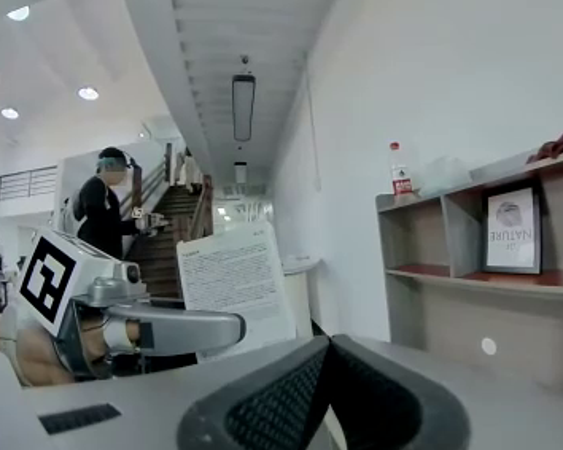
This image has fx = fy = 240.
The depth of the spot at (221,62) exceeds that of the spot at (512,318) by 1.735 m.
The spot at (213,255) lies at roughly 0.212 m from the camera.
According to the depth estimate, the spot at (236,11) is 1.560 m from the camera.
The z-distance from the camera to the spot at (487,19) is 0.363 m.
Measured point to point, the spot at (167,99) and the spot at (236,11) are 1.175 m apart.
